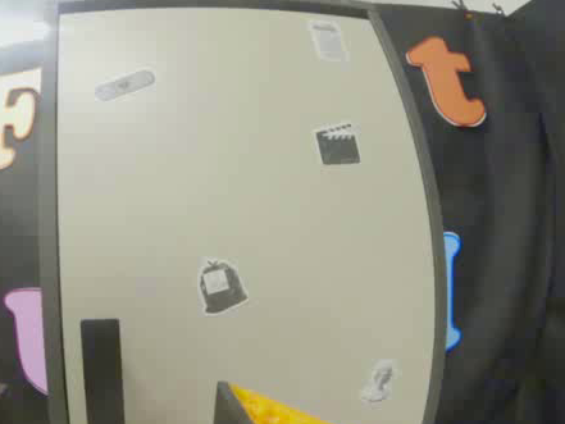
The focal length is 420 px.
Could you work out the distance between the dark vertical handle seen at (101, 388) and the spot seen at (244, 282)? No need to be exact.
Approx. 0.15 m.
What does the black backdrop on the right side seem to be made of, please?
It seems to be made of fabric.
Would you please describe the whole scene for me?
A large pale panel with a dark border fills most of the view, with small grey cut-out pictures scattered across it. Colourful letter shapes are visible against the black background on either side. A dark vertical bar and a dark object with an orange-yellow part appear along the bottom.
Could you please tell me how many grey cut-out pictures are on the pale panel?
There are five grey cut-out pictures on the pale panel.
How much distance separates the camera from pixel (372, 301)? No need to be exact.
Approx. 0.36 m.
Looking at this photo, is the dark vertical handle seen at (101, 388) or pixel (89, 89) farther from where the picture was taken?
Pixel (89, 89).
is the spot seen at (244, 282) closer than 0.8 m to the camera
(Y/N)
Y.
